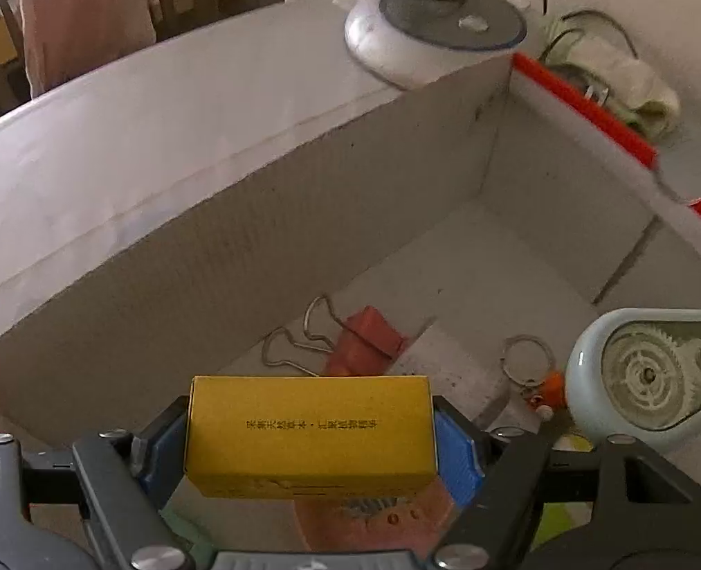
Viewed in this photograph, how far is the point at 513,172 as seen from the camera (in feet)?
0.89

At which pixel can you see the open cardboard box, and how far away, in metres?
(206, 251), 0.183 metres

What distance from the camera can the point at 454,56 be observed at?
354mm

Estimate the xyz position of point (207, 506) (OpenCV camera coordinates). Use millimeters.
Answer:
(-62, 98, 209)

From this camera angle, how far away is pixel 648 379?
14.1 cm

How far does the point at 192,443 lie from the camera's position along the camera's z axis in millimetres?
120

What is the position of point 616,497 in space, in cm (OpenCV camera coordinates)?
(4.5, 3.5, 7.3)

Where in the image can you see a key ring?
[528, 358]

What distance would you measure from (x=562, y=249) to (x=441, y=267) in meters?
0.07

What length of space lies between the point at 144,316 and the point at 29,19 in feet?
2.44

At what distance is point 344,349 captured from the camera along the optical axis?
0.23 meters

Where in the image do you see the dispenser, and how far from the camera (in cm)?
[663,372], 14.1 cm

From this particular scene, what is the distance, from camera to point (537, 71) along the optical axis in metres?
0.22

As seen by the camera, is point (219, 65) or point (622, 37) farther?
point (622, 37)

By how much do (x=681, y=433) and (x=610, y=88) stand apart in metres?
0.34

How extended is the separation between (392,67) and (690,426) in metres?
0.32

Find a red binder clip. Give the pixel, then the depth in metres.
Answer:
[365,337], 0.233 metres

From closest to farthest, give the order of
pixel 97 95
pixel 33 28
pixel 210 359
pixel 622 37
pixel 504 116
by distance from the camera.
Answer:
1. pixel 210 359
2. pixel 504 116
3. pixel 97 95
4. pixel 622 37
5. pixel 33 28

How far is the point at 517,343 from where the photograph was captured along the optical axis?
0.26 meters

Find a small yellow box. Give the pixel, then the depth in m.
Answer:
[311, 434], 0.123 m

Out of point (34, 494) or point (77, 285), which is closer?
point (34, 494)

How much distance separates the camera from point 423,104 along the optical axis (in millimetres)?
211
